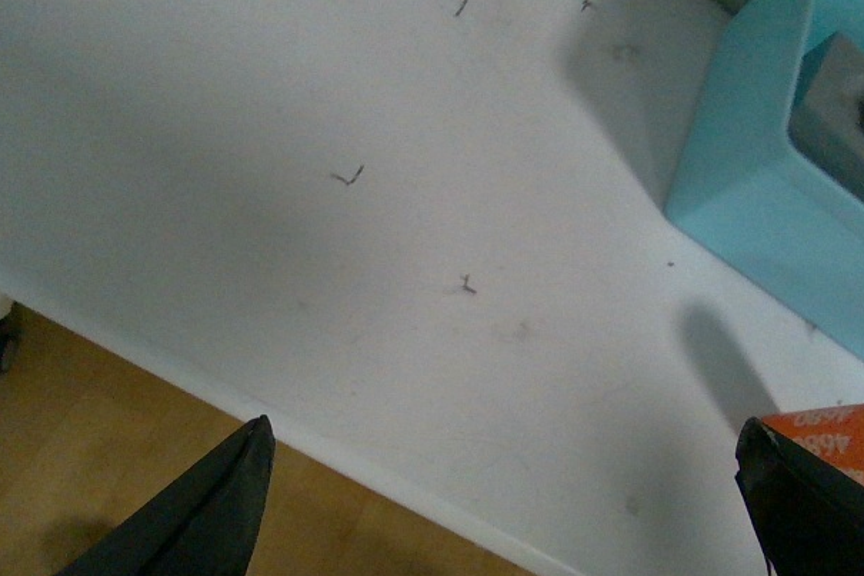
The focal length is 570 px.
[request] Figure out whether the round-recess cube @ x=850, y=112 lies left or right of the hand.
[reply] right
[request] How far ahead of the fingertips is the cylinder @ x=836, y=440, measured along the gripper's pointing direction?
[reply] approximately 15.8 centimetres
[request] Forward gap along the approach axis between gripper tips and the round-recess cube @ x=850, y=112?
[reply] approximately 31.4 centimetres
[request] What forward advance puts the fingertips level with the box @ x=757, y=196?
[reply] approximately 24.6 centimetres
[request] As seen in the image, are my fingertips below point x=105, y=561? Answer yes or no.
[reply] no
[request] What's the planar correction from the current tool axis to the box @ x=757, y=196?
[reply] right: 17.9 centimetres; down: 4.4 centimetres
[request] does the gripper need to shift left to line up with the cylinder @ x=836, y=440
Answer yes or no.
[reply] no
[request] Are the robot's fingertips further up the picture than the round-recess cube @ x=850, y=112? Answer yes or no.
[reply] no
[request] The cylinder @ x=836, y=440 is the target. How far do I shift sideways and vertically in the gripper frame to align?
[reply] right: 21.2 centimetres; down: 15.5 centimetres
